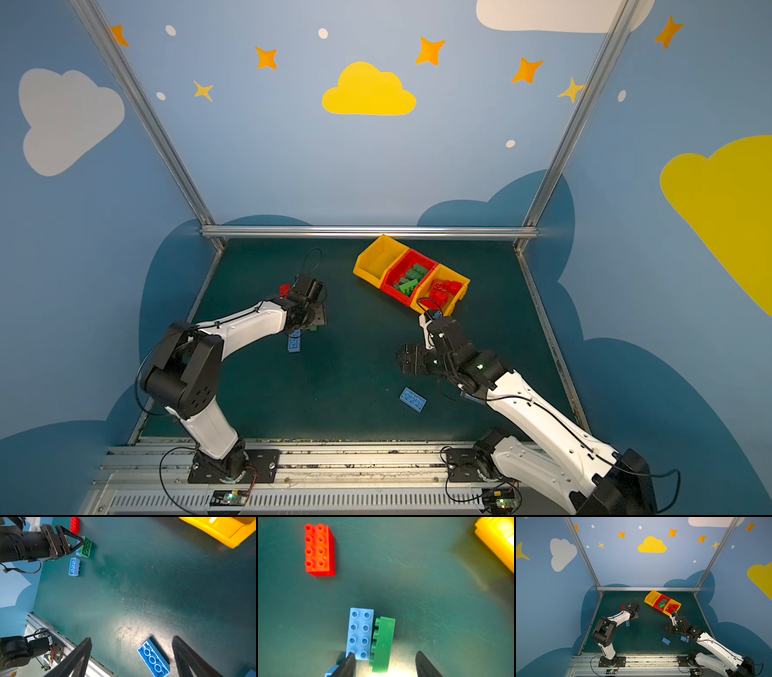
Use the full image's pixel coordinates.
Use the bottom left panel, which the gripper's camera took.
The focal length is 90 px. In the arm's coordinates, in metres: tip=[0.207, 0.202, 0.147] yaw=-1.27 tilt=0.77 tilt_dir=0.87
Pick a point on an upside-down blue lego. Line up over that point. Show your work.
Upside-down blue lego: pixel (153, 659)
Spot straight below the gripper: (153, 623)
Gap right in the image ≈ 0.001 m
Gap up in the image ≈ -0.067 m
Image right, in the arm's axes = (cos(yaw), sin(yaw)) = (cos(-1.27), sin(-1.27)) = (0.296, -0.955)
Image up, in the arm's axes = (-sin(yaw), cos(yaw)) = (0.955, 0.296)
Move = gap right × image right + gap up × image up = 0.001 × (0.296, -0.955) + (-0.067) × (0.955, 0.296) = (-0.064, -0.021) m
Goal = tip + move = (0.207, 0.202) + (-0.064, -0.021) = (0.143, 0.181) m
Length of the move = √((-0.064)² + (-0.021)²) = 0.067 m
Lined up to begin with (within 0.02 m)? 0.067 ≥ 0.02, so no
